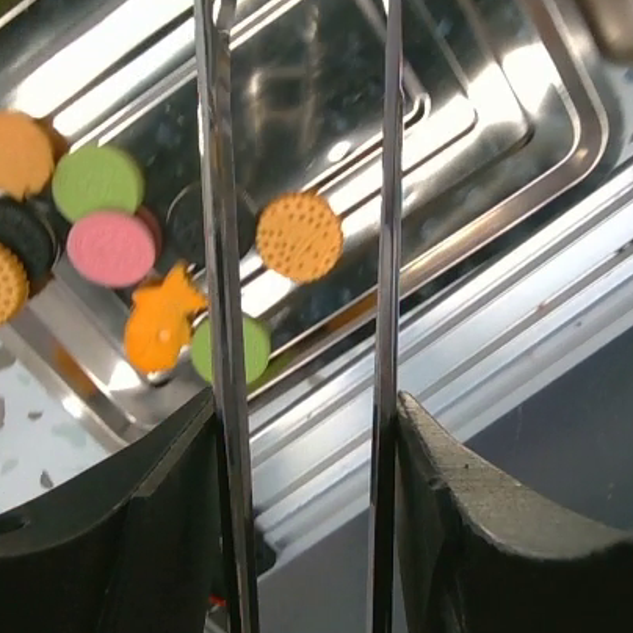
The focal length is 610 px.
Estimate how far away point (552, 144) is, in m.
0.34
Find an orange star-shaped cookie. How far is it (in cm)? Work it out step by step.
Pixel: (162, 331)
Edges: (137, 370), (185, 265)
Span in the image = √((185 - 137)² + (370 - 265)²) = 115 px
True span ≈ 6.4 cm
Depth = focal length · true span / span in the image = 610 · 6.4 / 115 = 33.9 cm
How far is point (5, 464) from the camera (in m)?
0.37
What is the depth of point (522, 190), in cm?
34.4
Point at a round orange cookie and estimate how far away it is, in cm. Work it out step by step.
Pixel: (301, 235)
Edges: (299, 191), (299, 284)
Span in the image = 284 - 191 = 93 px
True span ≈ 5.0 cm
Depth = focal length · true span / span in the image = 610 · 5.0 / 93 = 32.8 cm
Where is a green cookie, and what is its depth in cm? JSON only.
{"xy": [257, 347], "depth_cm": 34.8}
